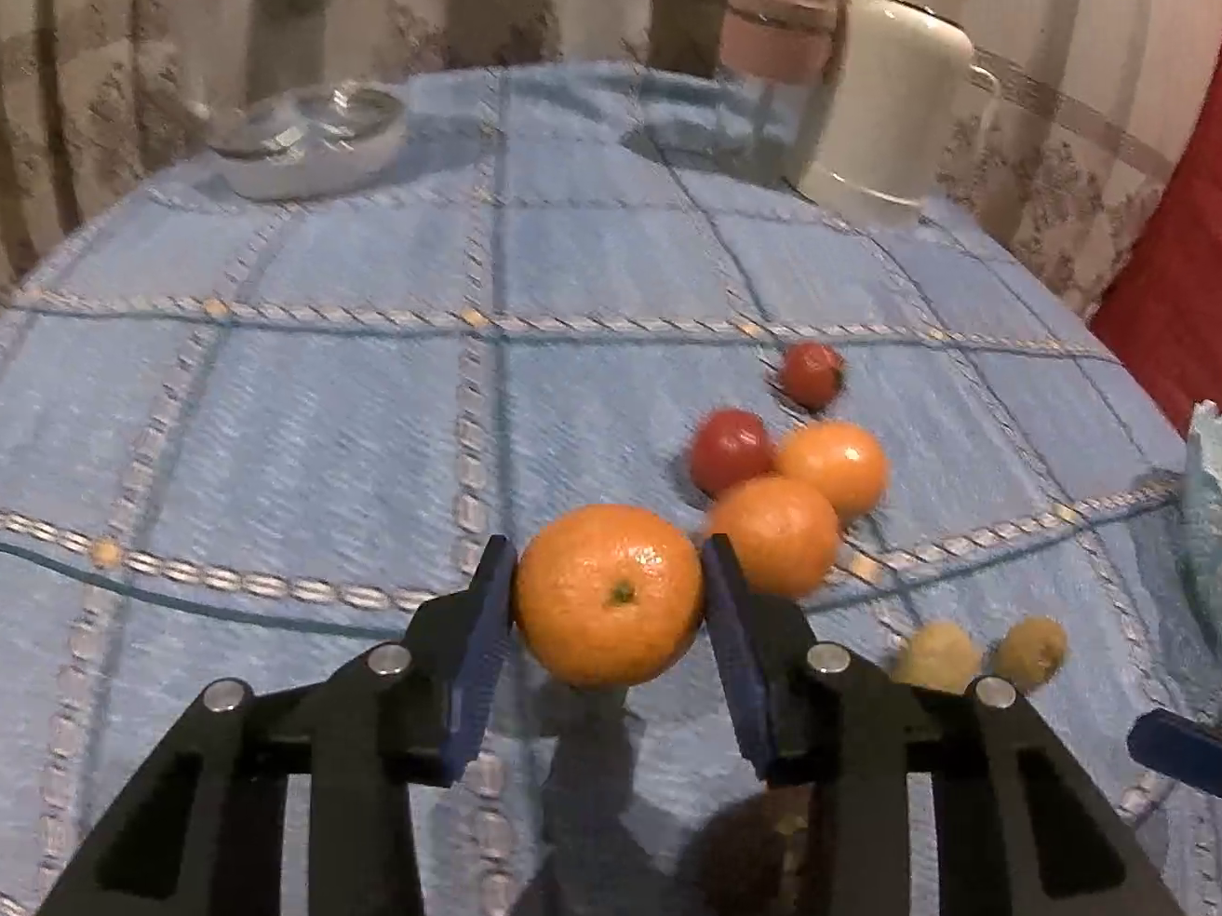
The estimated depth of the small orange fruit at (606, 580) from the camera is 10.3 cm.
The true width of the small orange fruit at (606, 580) is 3.7 cm.
